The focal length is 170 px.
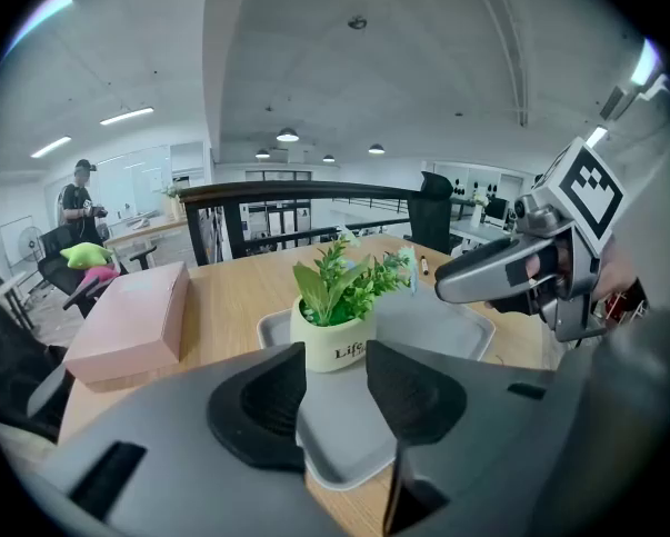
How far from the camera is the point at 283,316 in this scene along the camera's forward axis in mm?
293

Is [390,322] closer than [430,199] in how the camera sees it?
Yes

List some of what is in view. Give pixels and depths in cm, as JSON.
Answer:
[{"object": "dark railing", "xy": [309, 194], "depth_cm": 69.2}, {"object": "pot", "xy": [336, 336], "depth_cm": 18.4}]

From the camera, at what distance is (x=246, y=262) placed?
53.6cm

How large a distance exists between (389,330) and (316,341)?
0.160m

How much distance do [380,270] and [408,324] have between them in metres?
0.172

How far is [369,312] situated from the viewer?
0.202 m

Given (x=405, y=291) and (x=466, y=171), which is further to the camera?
(x=466, y=171)

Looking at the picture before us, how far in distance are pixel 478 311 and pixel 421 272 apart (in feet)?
0.710

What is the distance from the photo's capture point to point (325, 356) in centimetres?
19.3

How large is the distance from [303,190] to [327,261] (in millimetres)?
584

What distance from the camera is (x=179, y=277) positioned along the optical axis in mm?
332

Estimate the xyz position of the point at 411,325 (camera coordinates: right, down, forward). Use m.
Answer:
(0.147, 0.110, 0.301)

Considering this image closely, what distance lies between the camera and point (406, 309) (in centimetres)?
34.0

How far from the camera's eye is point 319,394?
185 millimetres

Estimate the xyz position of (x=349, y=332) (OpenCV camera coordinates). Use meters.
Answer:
(0.017, 0.075, 0.189)

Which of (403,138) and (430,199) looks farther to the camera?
(403,138)

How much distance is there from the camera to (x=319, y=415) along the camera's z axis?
161 millimetres
